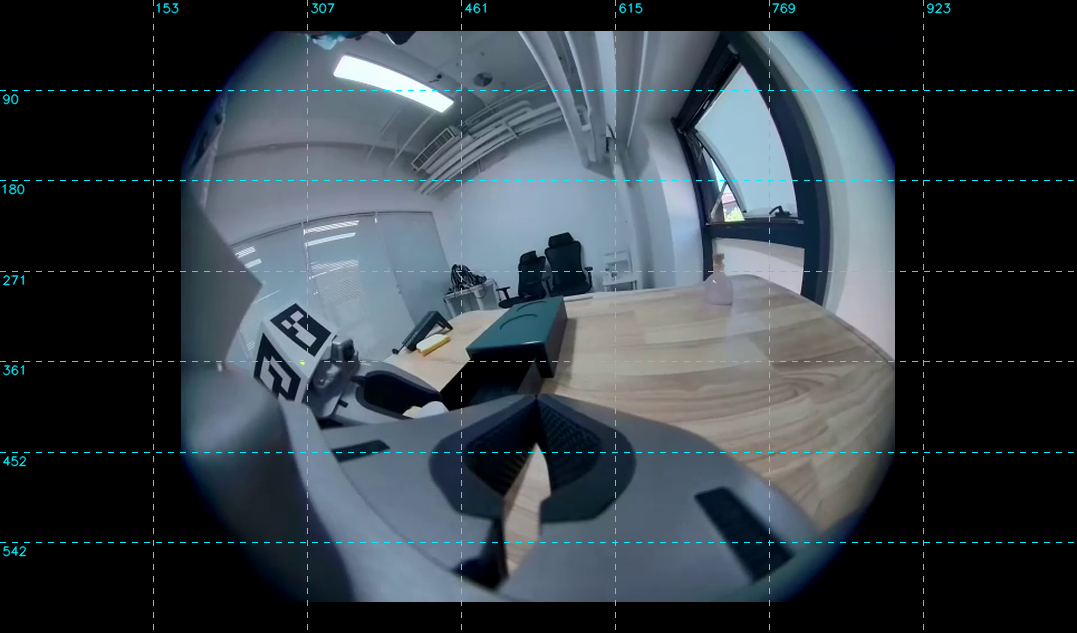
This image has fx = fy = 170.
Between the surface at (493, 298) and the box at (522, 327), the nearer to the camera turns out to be the box at (522, 327).
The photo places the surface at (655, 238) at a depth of 1.46 m.
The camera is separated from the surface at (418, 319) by 2.38 m.
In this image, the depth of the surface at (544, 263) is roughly 2.34 m.
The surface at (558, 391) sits 0.23 m from the camera.
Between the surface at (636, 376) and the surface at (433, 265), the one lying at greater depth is the surface at (433, 265).
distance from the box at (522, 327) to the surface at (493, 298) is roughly 2.80 m
